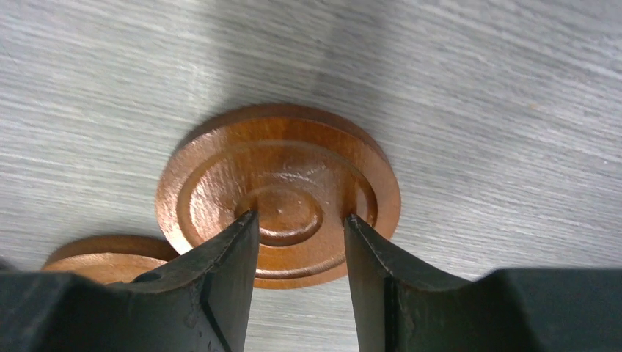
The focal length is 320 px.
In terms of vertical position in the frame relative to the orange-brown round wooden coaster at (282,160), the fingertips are further down.
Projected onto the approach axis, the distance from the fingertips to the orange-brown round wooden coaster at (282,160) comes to 6 millimeters.
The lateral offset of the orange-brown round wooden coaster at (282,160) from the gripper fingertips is 7 millimeters to the left.
